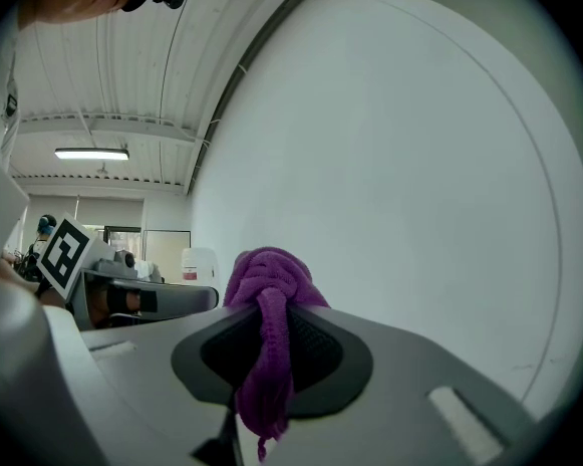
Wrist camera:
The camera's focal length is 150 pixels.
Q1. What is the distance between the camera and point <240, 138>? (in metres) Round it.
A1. About 0.86 metres from the camera.

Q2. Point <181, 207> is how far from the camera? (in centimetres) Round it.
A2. I'd say 303 centimetres.

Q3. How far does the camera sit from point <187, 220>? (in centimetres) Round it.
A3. It's about 305 centimetres away.

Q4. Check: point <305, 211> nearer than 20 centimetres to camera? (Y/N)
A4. N

